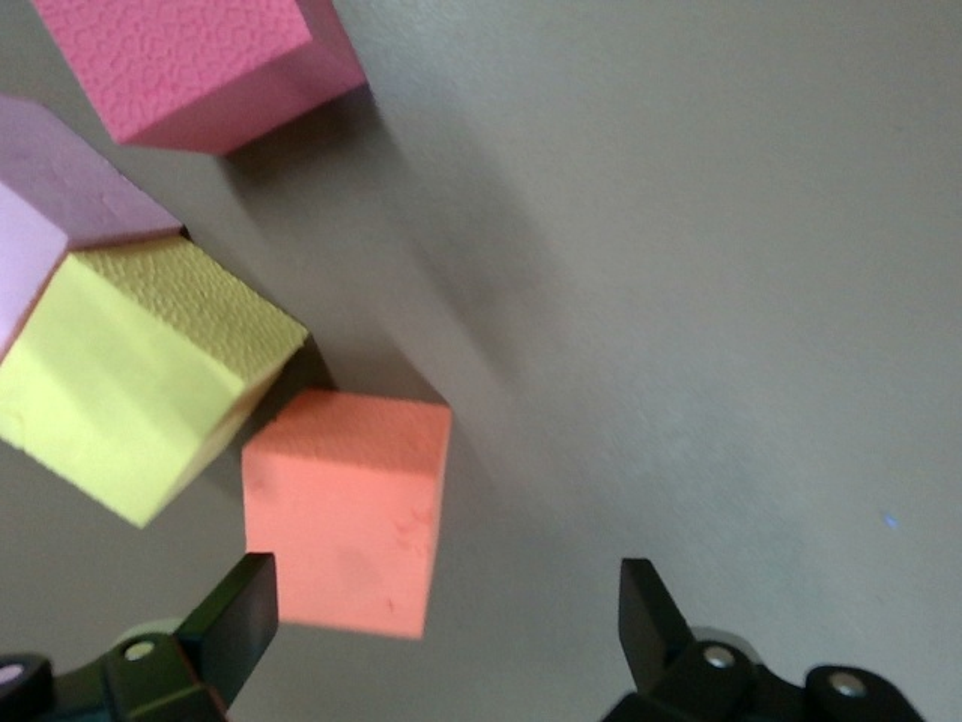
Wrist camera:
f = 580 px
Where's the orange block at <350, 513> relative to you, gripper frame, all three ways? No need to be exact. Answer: Left 3 cm, up 2 cm, forward 2 cm
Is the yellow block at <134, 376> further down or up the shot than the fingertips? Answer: Up
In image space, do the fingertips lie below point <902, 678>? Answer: No
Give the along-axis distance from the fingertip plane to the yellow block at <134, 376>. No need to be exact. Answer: About 1 cm
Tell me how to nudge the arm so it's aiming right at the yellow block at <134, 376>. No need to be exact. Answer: Left 9 cm, up 6 cm
